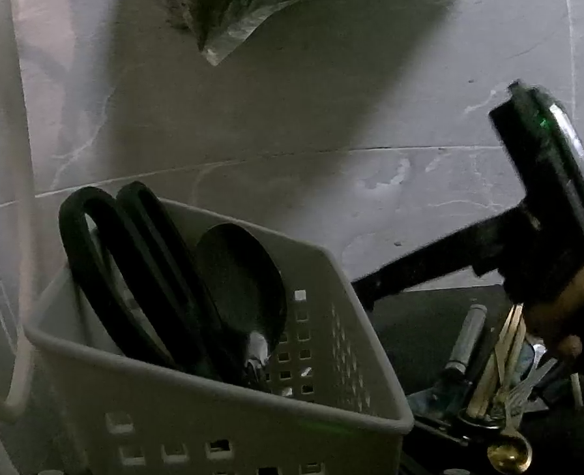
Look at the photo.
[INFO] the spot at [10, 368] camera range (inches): 18.4
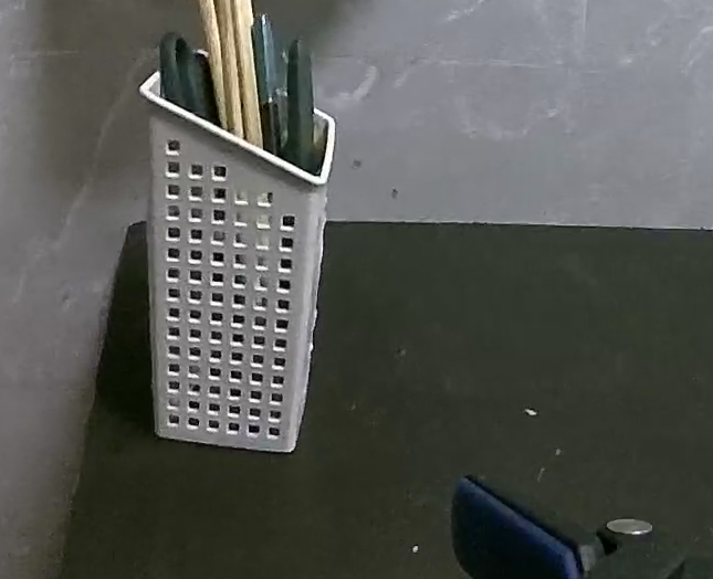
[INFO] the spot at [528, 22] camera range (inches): 25.7
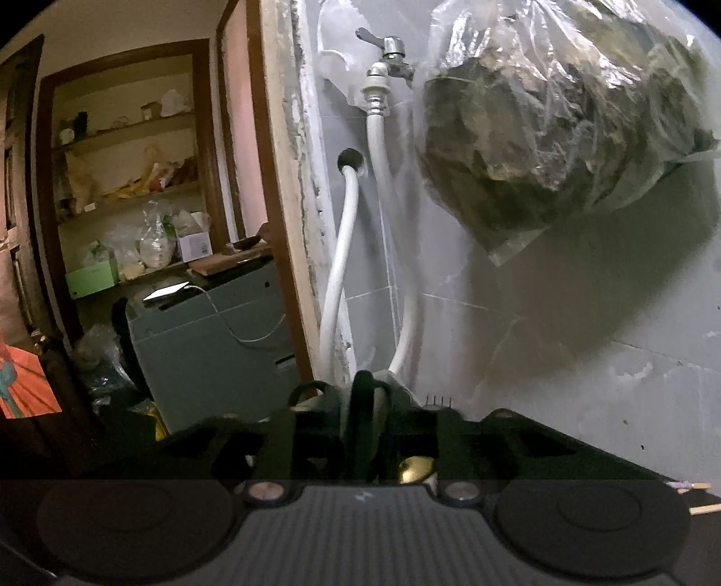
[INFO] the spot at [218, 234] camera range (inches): 58.6
